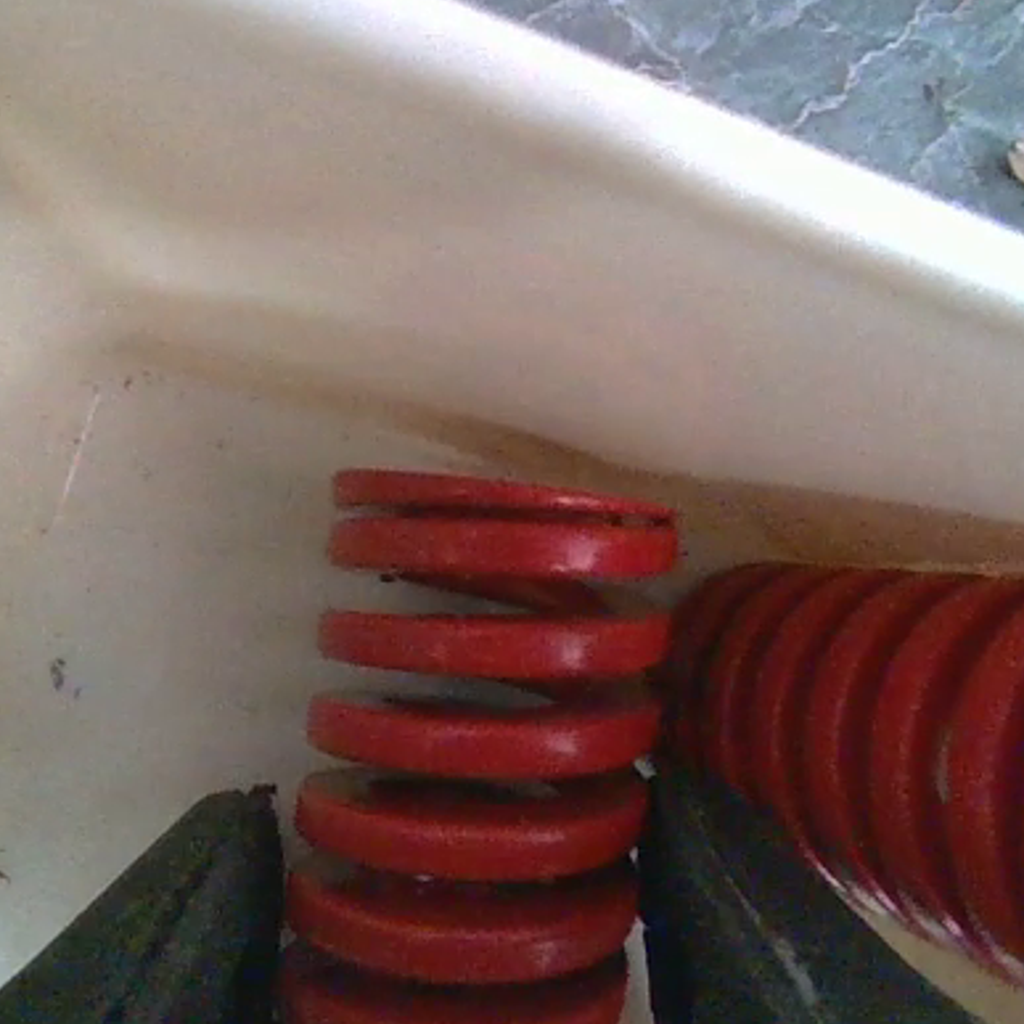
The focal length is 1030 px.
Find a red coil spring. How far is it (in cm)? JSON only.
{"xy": [485, 739], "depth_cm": 8.0}
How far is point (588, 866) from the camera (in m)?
0.08
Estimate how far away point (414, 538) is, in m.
0.08
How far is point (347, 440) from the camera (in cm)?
10.4
